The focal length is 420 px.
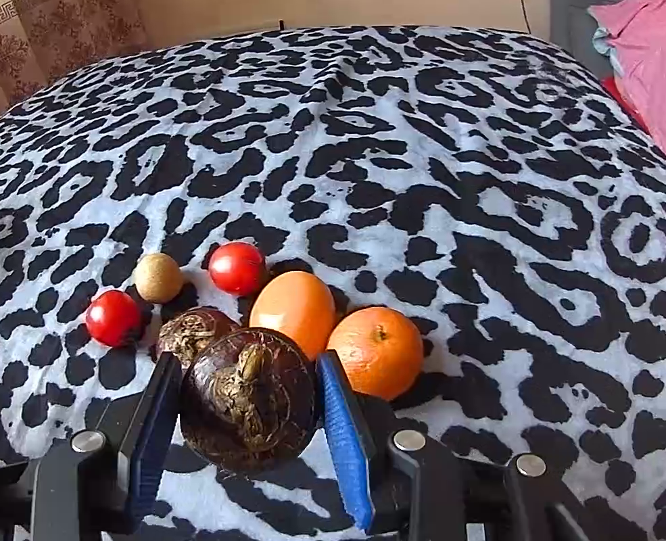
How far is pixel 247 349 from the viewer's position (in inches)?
4.25

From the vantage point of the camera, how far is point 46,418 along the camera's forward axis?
0.164m

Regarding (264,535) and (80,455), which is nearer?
(80,455)

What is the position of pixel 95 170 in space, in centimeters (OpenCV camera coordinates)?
(-19.2, -8.3, 29.4)

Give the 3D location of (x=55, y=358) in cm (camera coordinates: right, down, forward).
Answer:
(-14.9, 5.1, 18.7)

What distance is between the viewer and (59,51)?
97.1cm

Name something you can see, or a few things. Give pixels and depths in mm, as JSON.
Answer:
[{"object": "dark brown fruit", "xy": [248, 407], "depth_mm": 98}]

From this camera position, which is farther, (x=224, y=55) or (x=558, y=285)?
(x=224, y=55)

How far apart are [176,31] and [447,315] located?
1.739 metres

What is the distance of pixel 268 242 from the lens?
9.26 inches

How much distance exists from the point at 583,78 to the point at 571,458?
15.21 inches

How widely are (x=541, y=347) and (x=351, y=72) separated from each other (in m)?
0.307

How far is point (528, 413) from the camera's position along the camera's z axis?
0.162 m

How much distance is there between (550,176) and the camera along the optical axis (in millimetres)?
255

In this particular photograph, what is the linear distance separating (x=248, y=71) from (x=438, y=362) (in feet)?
1.155

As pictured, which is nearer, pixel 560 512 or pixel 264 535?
pixel 560 512

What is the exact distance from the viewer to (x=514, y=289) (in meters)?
0.203

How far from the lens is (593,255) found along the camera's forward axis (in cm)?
21.2
